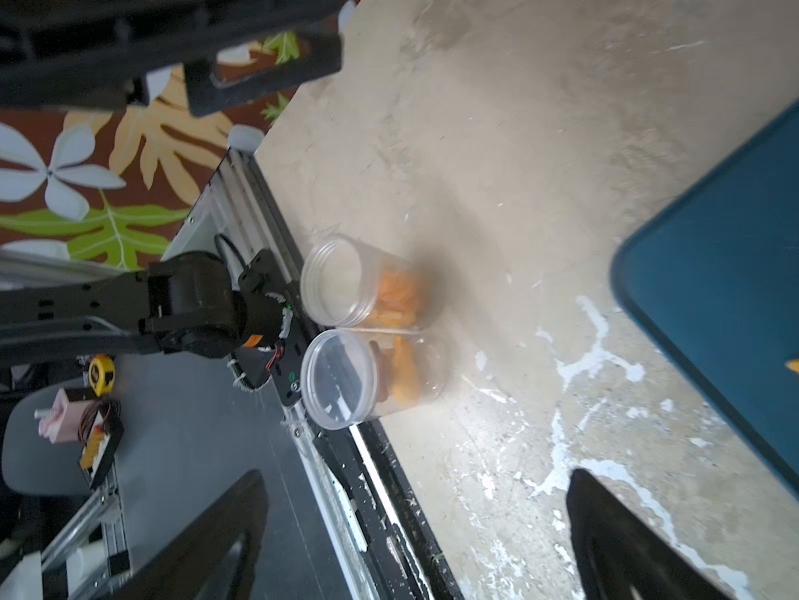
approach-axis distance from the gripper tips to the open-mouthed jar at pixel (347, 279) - 16.0 cm
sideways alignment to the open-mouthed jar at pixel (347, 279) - left 5.0 cm
